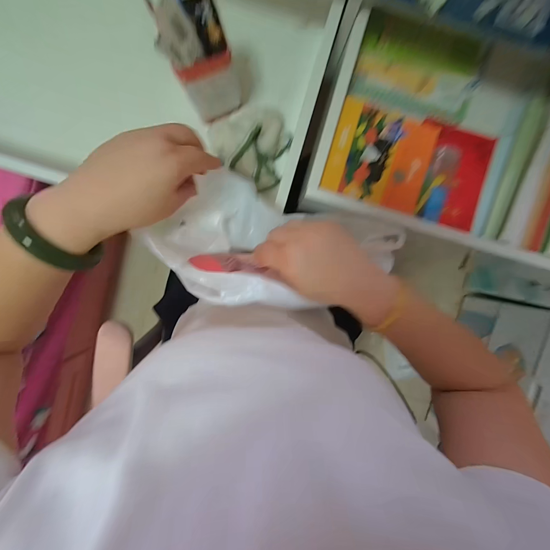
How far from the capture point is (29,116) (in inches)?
18.89

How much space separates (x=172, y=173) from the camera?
211 millimetres

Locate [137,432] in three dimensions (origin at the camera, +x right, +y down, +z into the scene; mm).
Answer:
(-83, 95, 149)

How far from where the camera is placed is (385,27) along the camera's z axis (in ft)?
1.207

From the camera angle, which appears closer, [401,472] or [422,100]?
[401,472]

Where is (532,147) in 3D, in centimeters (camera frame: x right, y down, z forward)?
(41.3, -20.5, 40.0)

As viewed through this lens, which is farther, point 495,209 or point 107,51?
point 107,51

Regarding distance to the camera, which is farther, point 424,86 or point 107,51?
point 107,51

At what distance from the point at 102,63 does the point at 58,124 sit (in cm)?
16.4

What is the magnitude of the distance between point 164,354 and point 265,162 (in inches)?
13.37

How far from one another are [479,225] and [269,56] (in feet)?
1.492

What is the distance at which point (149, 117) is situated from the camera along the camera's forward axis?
2.073 ft

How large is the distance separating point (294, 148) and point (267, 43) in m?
0.211

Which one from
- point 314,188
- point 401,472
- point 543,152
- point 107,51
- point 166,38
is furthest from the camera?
point 107,51

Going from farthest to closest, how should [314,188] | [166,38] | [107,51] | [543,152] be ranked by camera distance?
[107,51]
[543,152]
[314,188]
[166,38]

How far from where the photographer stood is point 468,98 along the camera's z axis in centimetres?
40.3

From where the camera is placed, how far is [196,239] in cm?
31.5

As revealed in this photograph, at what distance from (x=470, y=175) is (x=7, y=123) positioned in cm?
83.6

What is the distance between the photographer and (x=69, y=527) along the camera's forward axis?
0.382ft

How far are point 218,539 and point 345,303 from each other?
193mm

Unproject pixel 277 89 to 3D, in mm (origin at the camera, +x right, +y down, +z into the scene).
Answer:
(4, -311, 416)

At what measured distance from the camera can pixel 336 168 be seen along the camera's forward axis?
14.22 inches

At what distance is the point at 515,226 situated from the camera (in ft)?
1.322
